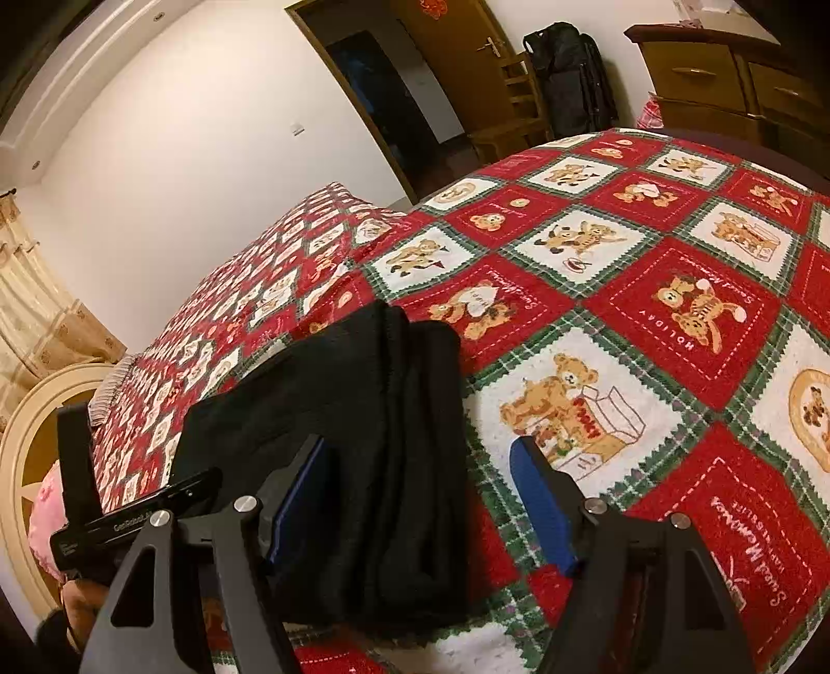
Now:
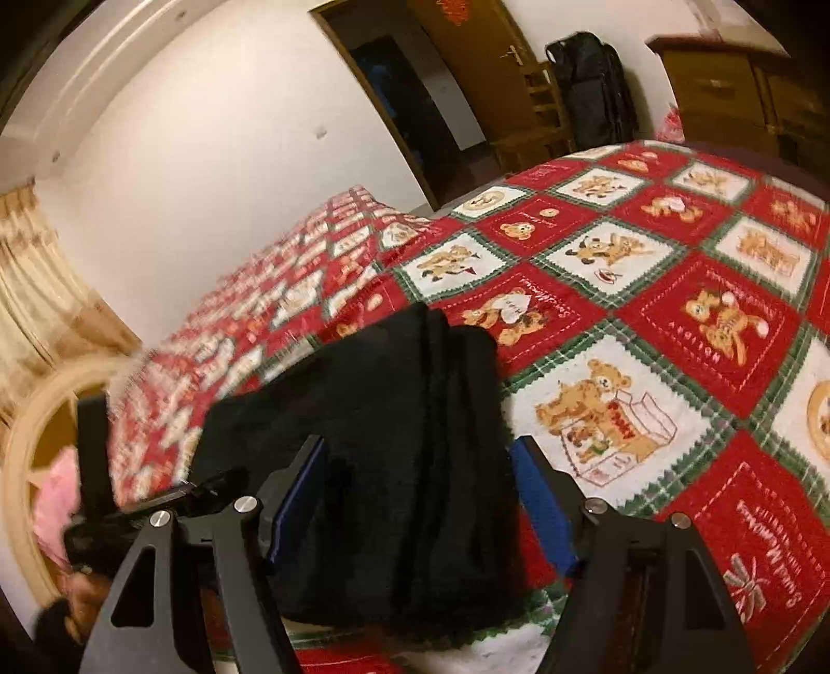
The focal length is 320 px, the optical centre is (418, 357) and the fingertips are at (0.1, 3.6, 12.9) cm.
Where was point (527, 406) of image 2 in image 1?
[492, 405]
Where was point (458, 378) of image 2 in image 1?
[417, 376]
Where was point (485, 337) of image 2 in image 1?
[449, 333]
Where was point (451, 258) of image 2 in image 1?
[419, 253]
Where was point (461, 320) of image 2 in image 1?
[428, 315]
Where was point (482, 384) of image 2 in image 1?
[444, 382]
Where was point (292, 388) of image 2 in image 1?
[263, 389]
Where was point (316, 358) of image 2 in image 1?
[284, 358]
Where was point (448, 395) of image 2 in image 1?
[406, 393]
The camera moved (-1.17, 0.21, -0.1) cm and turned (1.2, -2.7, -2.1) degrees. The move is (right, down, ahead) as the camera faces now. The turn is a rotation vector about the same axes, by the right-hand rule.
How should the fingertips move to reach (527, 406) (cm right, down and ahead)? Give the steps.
Same point in image 1: (492, 405)
Lens distortion: too large to triangulate
Depth by eye: about 13.9 cm
Right of the camera: about 5.0 cm
Down from the camera: about 2.2 cm
From the fingertips = (right, down, depth) - fingertips = (5.0, 2.2, 13.9) - (0.1, 3.6, 12.9) = (4.9, -1.4, 1.0) cm
Would closing now pinch that exact spot? maybe
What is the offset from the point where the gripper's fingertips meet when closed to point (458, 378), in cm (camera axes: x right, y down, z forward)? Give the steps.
Same point in image 1: (417, 376)
Lens distortion: small
With the camera's turn undone = (417, 376) rotated by (-1.2, 2.7, 2.1) degrees = (431, 383)
Disparity in x = 431 - 458 = -27 px
Pixels from centre = 431 - 418 = 13 px
Depth = (focal length * move right - pixels from centre * move ahead) / disparity = (320 * (-1.17) - 13 * (-0.1)) / (-27) = (-374.4 - (-1.3)) / (-27) = -373.1 / (-27) = 13.8 cm
Right of the camera = (x - centre x) * depth / focal length = (458 - 418) * 13.8 / 320 = 1.7 cm
Down from the camera = (y - centre y) * depth / focal length = (378 - 357) * 13.8 / 320 = 0.9 cm
From the fingertips = (right, down, depth) - fingertips = (1.7, 0.9, 13.8) - (0.1, 3.6, 12.9) = (1.6, -2.7, 0.9) cm
Would closing now pinch that exact spot? no
